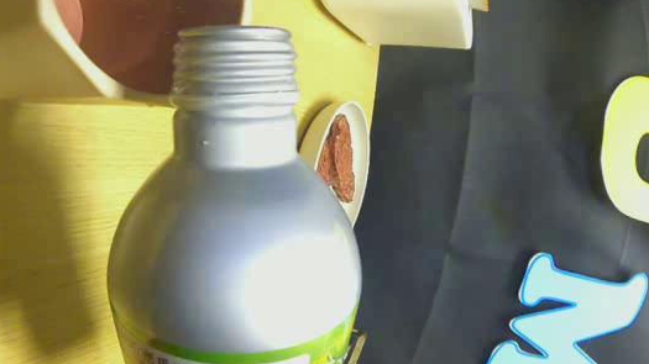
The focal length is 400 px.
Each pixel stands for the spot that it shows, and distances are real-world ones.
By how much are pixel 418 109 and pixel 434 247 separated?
11.19 inches

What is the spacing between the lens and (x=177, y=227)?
0.077 meters

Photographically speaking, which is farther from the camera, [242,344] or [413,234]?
[413,234]

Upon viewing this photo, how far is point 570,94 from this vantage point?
0.627 m

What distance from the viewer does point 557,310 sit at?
624mm

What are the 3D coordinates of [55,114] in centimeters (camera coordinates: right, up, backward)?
(-14.1, 4.6, -18.0)

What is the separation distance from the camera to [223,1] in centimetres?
14.0

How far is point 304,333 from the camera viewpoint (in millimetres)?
82

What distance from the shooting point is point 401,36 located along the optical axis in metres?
0.515

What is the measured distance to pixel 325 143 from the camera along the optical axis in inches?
18.16

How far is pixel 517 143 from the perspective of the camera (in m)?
0.664

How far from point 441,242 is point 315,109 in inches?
15.50

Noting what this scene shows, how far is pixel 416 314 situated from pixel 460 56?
54.8cm

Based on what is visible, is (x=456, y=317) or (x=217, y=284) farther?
(x=456, y=317)

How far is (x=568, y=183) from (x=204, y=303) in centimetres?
72.4

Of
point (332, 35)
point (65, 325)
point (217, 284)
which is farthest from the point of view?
point (332, 35)

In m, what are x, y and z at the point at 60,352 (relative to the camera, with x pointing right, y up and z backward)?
(-0.151, -0.116, -0.182)
